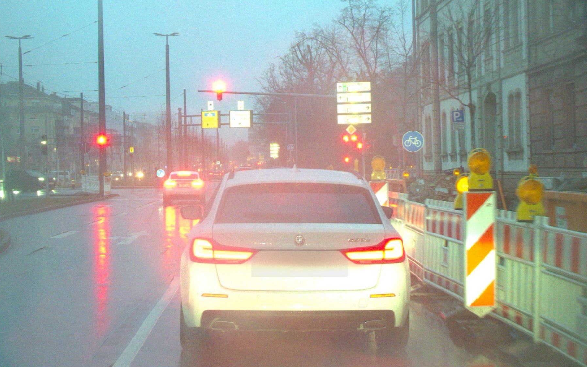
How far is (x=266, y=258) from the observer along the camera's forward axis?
777 cm

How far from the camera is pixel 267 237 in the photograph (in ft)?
25.6

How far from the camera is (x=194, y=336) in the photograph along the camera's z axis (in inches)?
304

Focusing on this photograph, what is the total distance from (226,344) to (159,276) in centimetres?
66

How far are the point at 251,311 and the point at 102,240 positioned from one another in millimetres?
1136

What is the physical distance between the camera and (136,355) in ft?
25.0

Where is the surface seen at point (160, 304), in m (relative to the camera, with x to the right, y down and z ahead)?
(-0.91, 0.83, 7.67)

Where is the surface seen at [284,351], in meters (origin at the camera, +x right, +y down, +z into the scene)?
(-0.06, 1.15, 7.71)

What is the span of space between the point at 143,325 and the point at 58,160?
54365 millimetres

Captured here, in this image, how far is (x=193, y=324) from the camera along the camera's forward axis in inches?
307

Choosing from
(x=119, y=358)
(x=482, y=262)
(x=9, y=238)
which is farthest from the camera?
(x=9, y=238)

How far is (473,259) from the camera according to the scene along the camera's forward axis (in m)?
9.88

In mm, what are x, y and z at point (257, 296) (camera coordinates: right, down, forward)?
(-249, 781, 7770)

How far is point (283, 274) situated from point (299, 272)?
12 cm

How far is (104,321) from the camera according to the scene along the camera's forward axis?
308 inches

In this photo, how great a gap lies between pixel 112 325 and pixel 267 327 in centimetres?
108

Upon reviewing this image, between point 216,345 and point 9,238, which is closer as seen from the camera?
point 216,345

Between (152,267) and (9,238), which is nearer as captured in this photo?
(152,267)

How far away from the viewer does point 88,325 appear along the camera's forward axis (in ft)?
25.7

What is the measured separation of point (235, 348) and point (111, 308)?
894mm

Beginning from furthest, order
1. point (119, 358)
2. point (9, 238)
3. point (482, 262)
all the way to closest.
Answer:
point (9, 238), point (482, 262), point (119, 358)

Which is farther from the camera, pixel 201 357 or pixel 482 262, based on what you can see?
pixel 482 262

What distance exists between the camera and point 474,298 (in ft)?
32.4
